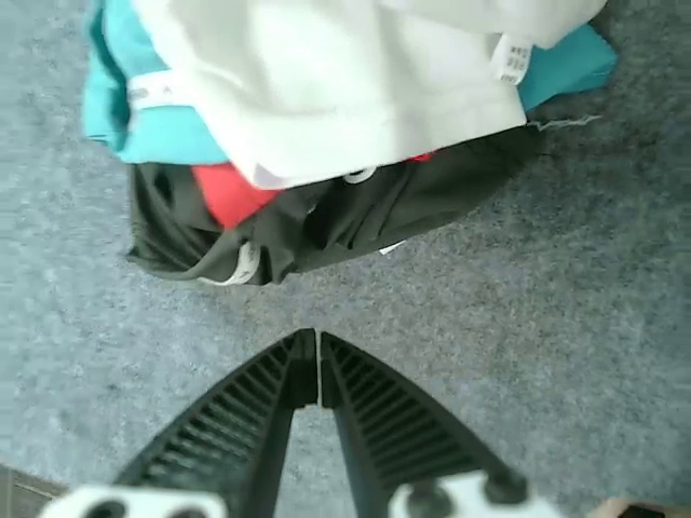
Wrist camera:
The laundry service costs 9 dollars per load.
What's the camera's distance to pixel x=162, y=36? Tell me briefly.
10.5cm or so.
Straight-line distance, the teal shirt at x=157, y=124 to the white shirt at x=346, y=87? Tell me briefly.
Somewhere around 7.4cm.
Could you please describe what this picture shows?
A black two-fingered gripper points toward a pile of white, teal, red and dark fabric items lying on a grey, carpet-like surface.
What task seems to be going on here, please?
Picking up or sorting clothes
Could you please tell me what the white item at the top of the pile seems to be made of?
Fabric
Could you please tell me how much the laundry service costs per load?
9 dollars
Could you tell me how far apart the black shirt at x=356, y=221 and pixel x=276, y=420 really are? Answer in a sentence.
The distance is about 12.4cm.
